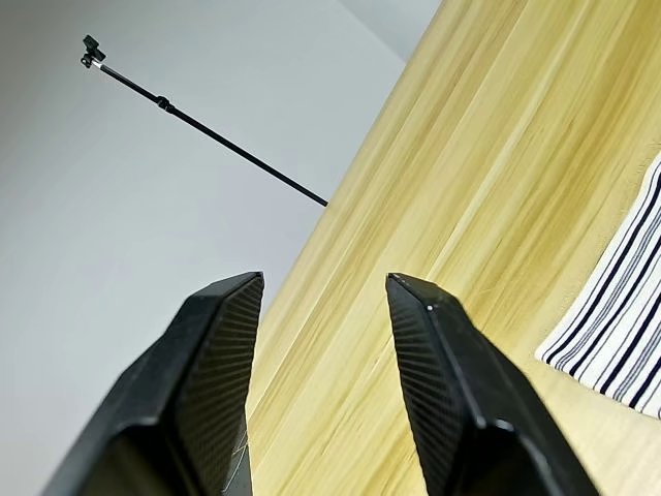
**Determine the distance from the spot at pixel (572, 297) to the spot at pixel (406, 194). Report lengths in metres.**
approx 0.354 metres

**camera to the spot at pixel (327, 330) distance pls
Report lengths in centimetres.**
Its depth is about 58.1 centimetres.

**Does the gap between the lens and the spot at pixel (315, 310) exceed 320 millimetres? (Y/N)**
Y.

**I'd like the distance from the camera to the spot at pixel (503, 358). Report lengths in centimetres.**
The camera is 6.1 centimetres from the spot at pixel (503, 358).

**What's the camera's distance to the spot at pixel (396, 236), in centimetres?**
Close to 53.1 centimetres.

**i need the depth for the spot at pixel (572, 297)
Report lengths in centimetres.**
The spot at pixel (572, 297) sits about 25.8 centimetres away.

